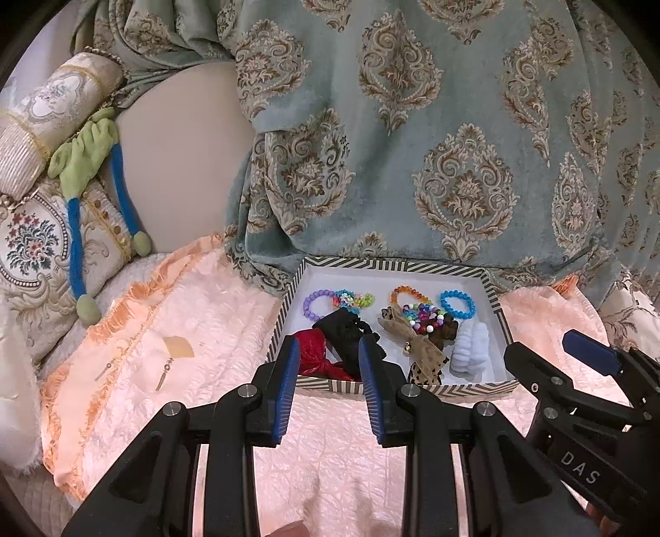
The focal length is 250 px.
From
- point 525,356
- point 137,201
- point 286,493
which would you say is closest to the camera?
point 525,356

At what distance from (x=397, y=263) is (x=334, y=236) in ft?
0.413

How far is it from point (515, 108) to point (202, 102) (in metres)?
0.639

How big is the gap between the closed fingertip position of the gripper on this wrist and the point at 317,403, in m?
0.178

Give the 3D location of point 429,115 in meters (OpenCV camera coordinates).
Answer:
(0.182, -0.298, 0.372)

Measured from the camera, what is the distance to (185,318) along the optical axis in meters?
0.377

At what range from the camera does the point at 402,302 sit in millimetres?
393

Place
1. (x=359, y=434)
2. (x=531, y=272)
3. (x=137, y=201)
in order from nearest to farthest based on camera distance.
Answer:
(x=359, y=434)
(x=531, y=272)
(x=137, y=201)

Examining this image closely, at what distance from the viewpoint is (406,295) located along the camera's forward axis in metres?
0.402

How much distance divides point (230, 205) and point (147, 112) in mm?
424

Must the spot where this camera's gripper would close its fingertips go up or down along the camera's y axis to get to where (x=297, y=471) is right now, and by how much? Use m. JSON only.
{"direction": "down", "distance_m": 0.161}

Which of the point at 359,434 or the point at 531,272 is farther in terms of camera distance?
the point at 531,272

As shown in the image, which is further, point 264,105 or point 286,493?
point 264,105

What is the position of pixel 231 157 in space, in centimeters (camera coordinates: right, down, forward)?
(-21.7, -26.3, 48.3)

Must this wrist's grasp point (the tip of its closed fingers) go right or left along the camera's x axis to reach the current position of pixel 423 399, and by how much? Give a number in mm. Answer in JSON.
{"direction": "right", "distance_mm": 30}

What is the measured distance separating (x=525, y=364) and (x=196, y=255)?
59.1cm

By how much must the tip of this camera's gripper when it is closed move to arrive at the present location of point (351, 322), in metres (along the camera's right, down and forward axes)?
(0.028, 0.026, 0.201)

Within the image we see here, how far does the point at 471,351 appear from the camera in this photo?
275 millimetres

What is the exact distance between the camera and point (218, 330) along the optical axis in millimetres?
363

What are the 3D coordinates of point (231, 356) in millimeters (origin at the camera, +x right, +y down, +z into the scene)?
(-135, 108, 316)

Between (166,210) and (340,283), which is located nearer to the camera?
(340,283)

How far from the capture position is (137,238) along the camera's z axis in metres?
0.585

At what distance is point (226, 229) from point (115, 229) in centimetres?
41.6

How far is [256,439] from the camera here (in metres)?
0.063

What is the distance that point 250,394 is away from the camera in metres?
0.074

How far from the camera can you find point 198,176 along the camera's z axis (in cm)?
51.3

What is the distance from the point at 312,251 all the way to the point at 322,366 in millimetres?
235
